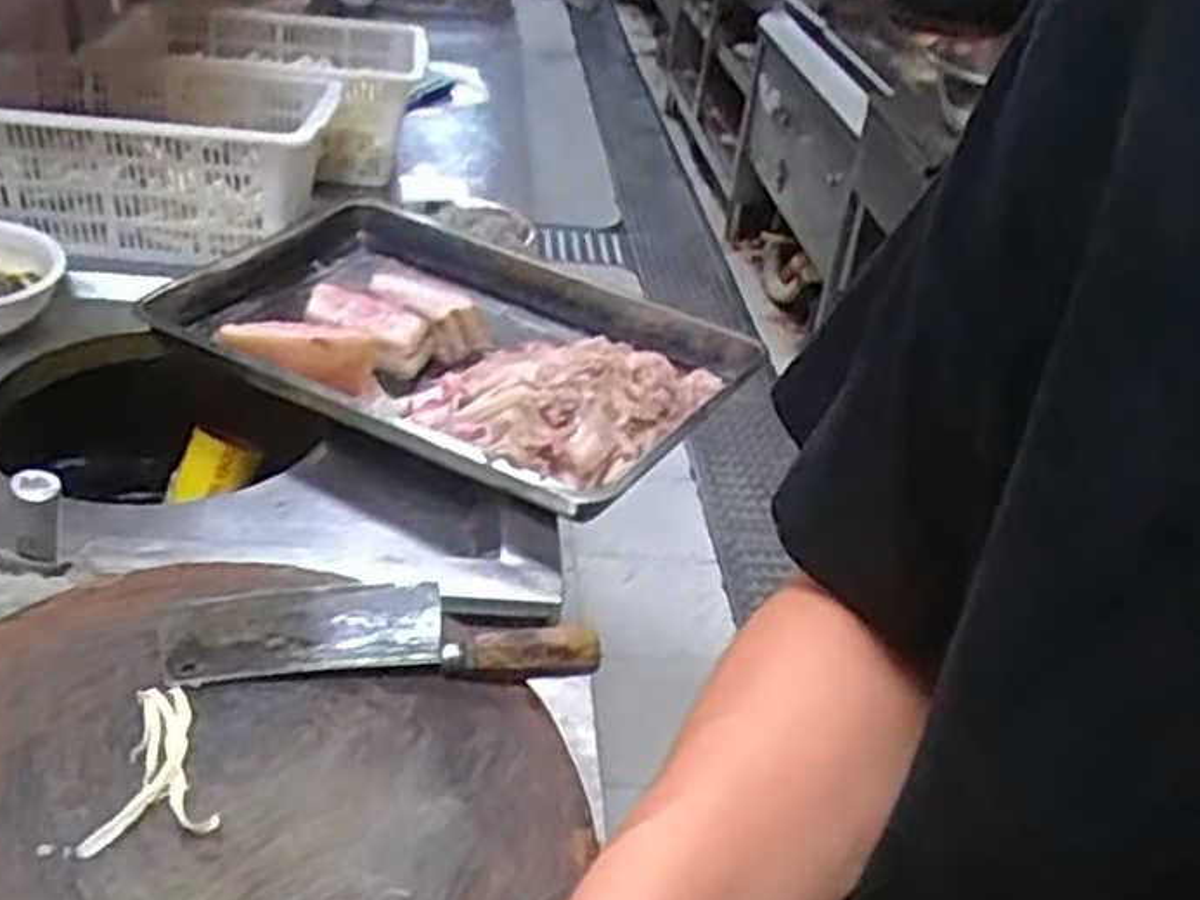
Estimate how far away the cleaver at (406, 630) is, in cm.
74.3
